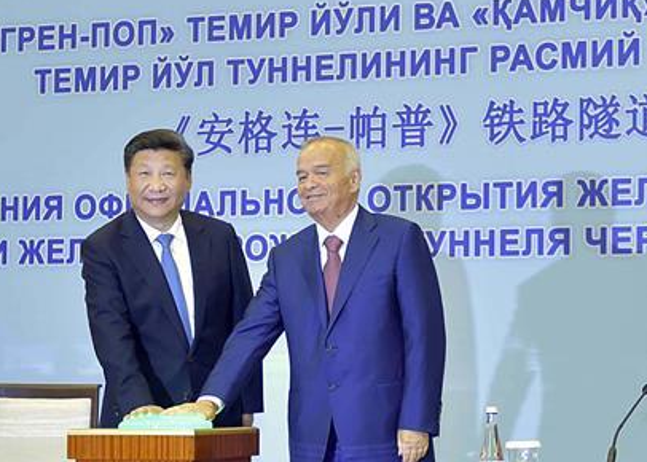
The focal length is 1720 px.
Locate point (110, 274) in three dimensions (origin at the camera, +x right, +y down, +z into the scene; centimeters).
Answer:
(-55, 11, 442)

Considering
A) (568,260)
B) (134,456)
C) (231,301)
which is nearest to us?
(134,456)

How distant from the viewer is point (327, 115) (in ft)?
19.0

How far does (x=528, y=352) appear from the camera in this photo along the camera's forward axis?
18.3 feet

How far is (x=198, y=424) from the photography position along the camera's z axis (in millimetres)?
3071

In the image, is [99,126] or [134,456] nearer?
[134,456]

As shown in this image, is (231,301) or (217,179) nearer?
(231,301)

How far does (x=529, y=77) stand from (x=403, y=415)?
1.91 meters

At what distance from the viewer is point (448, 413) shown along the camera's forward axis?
5.67m

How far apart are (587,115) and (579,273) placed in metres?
0.50

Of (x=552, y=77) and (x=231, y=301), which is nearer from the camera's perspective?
(x=231, y=301)

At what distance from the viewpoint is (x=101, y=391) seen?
555 cm

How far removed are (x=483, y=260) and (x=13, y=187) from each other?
1716 millimetres

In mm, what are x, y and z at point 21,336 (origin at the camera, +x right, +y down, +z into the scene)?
(-1075, 378, 6077)

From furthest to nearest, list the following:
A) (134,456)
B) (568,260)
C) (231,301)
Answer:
(568,260) > (231,301) > (134,456)

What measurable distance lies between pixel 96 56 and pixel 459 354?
166 cm

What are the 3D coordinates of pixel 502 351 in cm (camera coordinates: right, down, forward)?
(58, 39, 560)

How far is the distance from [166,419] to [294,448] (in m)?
1.09

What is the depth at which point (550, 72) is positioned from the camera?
5555 millimetres

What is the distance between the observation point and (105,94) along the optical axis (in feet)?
19.8

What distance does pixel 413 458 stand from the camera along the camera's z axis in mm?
3940

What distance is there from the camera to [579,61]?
5528 mm

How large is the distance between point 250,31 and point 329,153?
195cm
